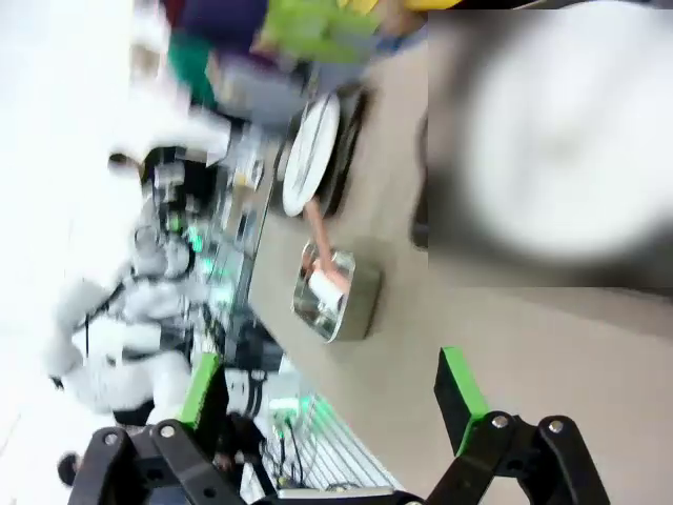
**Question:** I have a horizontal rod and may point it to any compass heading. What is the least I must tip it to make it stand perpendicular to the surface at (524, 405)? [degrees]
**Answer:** ~90 degrees

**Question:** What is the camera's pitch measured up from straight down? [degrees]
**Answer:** ~63 degrees

